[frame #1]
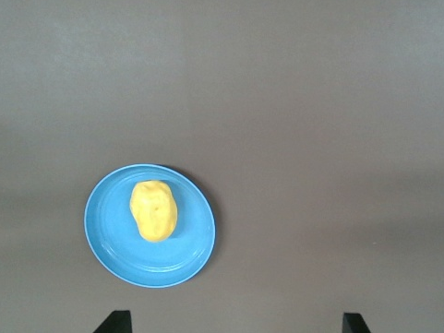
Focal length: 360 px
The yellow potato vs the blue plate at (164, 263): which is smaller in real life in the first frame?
the yellow potato

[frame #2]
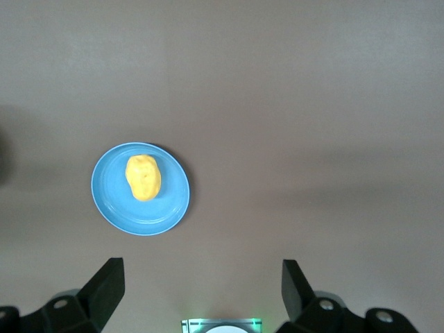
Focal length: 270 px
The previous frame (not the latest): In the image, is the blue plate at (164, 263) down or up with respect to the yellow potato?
down

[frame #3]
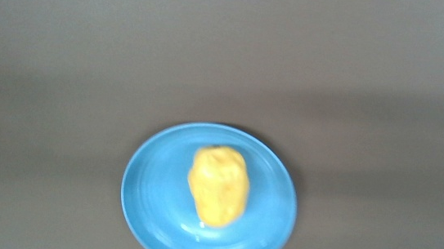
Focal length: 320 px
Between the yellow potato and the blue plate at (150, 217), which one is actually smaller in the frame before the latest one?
the yellow potato

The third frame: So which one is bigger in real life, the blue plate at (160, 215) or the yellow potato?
the blue plate

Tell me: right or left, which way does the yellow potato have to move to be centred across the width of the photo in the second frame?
right

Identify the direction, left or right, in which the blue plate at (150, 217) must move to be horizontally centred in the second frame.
right

